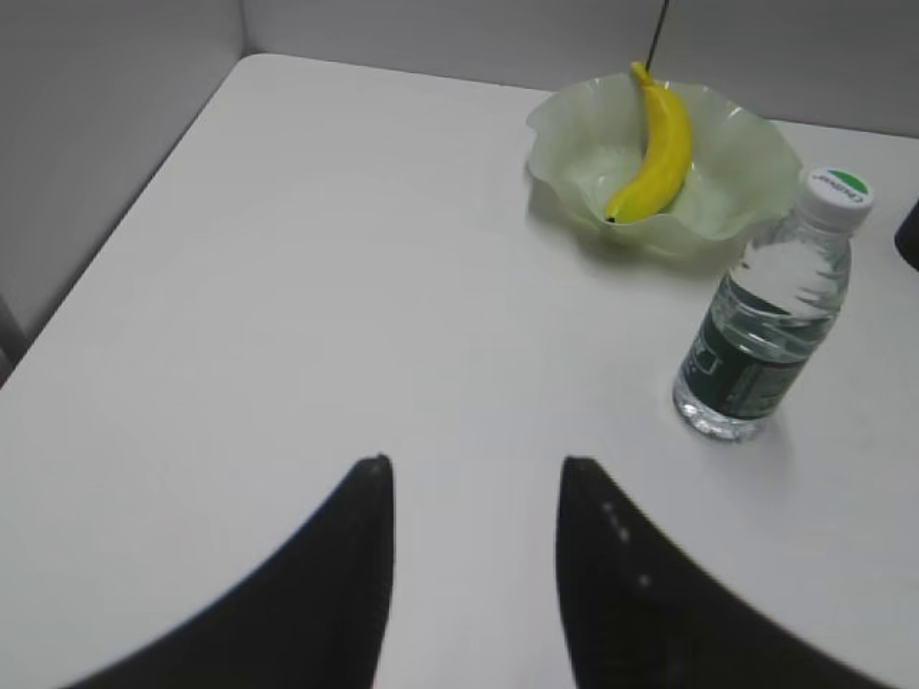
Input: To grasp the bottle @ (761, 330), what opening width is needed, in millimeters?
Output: 58 mm
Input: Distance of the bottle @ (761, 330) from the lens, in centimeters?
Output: I'd say 36.6 cm.
